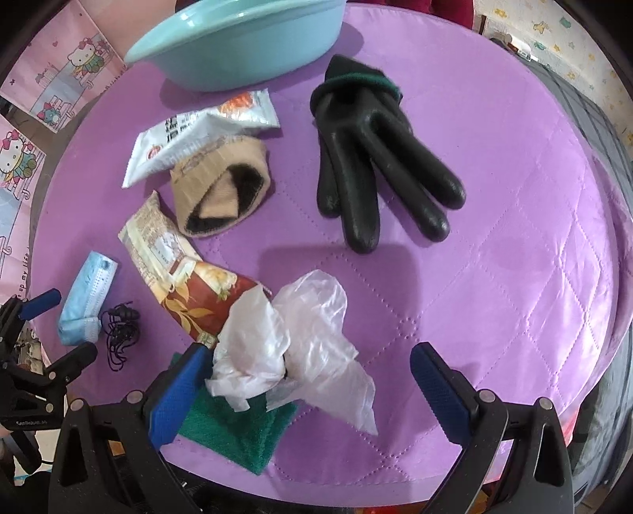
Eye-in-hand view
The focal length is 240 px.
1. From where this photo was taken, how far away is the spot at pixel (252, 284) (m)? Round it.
It's about 0.14 meters away.
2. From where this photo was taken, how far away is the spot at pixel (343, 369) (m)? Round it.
It's about 0.09 meters away.
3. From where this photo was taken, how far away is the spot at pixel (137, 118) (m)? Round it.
It's about 0.21 meters away.
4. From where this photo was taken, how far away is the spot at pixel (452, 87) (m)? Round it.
It's about 0.15 meters away.
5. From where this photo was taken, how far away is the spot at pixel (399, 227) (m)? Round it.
It's about 0.13 meters away.
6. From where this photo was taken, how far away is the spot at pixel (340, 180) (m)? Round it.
It's about 0.13 meters away.
